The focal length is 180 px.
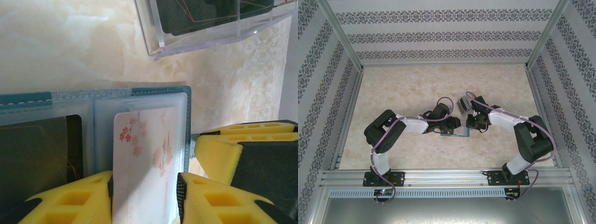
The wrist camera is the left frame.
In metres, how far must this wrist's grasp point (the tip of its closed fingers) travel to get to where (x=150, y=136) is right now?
0.024

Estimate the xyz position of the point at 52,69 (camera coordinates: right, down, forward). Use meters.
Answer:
(-0.038, -0.018, 0.074)

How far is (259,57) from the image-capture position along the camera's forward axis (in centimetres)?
27.2

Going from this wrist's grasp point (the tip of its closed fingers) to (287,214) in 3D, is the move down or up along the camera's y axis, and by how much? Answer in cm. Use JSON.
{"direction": "down", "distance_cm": 1.7}

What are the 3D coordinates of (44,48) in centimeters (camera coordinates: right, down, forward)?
(-4.0, -2.6, 7.1)

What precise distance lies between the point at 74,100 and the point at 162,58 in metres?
0.063

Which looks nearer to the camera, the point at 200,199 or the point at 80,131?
the point at 200,199

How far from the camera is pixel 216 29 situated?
96 mm

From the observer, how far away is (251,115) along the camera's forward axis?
28.1cm

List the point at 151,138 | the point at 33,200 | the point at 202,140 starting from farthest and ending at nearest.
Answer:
the point at 202,140 → the point at 151,138 → the point at 33,200

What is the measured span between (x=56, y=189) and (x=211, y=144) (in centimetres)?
9.3

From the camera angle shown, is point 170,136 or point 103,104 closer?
point 103,104

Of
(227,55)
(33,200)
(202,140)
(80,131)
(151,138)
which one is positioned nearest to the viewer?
(33,200)

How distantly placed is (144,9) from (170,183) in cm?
11.7

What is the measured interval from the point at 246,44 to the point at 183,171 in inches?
7.06

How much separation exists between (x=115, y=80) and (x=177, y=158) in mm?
78

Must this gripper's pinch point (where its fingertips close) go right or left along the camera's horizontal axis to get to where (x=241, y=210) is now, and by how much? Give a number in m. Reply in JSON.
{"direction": "right", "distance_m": 0.029}

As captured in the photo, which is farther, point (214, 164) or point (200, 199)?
point (214, 164)

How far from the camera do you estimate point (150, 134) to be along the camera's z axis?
0.346 ft

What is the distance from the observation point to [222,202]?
0.233 ft

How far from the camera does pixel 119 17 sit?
0.304 ft

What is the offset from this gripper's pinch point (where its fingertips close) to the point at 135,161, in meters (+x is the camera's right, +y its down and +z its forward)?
(-0.006, -0.009, 0.003)

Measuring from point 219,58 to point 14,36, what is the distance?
166 mm

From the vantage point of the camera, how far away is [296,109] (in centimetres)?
45.8

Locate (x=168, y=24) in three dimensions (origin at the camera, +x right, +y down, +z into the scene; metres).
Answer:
(0.013, -0.049, 0.100)

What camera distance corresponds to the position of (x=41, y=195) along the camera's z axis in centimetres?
6.6

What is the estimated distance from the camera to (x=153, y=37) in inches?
4.37
